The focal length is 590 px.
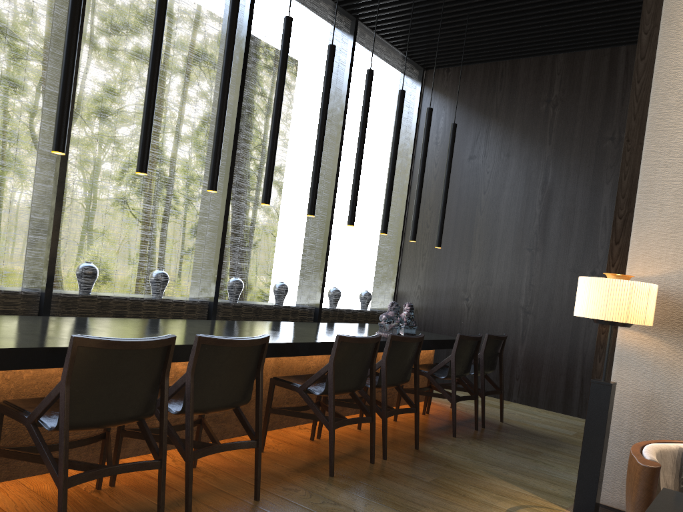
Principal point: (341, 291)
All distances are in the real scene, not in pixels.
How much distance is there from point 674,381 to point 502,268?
380 cm

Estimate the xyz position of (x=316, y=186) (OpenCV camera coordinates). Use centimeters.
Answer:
(-18, -77, 435)

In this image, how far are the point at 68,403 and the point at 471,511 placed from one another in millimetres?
2121

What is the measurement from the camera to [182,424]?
10.1 feet

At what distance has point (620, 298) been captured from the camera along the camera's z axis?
9.43ft

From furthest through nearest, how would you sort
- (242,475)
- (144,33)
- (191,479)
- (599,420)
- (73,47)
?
(144,33)
(242,475)
(599,420)
(73,47)
(191,479)

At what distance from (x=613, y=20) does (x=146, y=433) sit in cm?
564

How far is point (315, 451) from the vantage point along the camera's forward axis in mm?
3891

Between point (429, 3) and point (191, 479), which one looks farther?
point (429, 3)

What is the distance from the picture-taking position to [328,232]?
253 inches

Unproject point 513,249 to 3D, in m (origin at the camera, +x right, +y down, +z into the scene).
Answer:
(1.97, -0.47, 6.77)

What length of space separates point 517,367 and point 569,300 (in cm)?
93

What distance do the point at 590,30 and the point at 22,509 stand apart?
6315 millimetres

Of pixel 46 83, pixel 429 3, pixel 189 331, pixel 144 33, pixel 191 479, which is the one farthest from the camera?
pixel 429 3

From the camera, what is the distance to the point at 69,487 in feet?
7.16

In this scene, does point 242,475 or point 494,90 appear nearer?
point 242,475

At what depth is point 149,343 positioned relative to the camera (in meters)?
2.35

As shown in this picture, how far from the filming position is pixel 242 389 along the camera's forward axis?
9.61 feet

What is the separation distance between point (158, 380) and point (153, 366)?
0.30 feet

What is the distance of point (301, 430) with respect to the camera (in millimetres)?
4350

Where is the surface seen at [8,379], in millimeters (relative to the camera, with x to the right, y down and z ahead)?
(-1548, 412, 2743)

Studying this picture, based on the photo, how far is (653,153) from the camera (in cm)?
323
